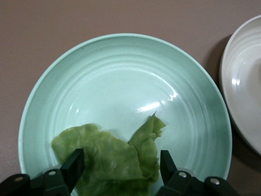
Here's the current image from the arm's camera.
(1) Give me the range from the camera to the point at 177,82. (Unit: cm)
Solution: 18.7 centimetres.
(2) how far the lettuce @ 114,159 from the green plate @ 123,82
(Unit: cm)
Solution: 8.4 centimetres.
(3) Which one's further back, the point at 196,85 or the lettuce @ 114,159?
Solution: The point at 196,85.
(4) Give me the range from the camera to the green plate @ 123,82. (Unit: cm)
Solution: 18.3 centimetres.
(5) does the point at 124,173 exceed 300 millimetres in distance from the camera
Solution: No.
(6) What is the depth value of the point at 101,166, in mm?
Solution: 145 millimetres.
